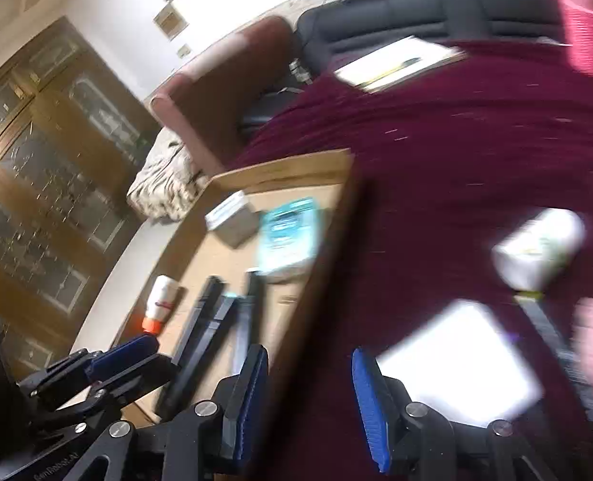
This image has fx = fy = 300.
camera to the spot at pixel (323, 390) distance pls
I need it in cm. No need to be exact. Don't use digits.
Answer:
Eighteen centimetres
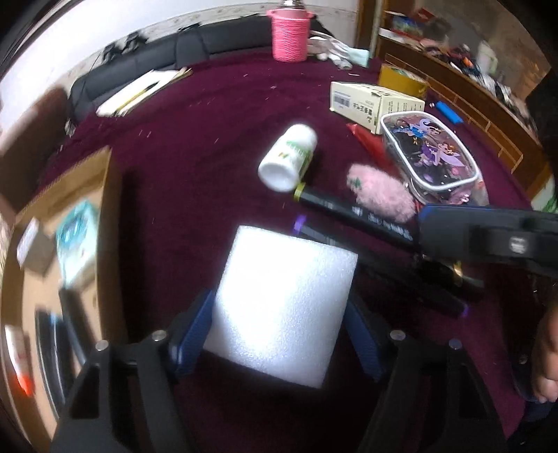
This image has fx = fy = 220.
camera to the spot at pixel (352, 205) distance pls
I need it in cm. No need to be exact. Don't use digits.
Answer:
Fifteen centimetres
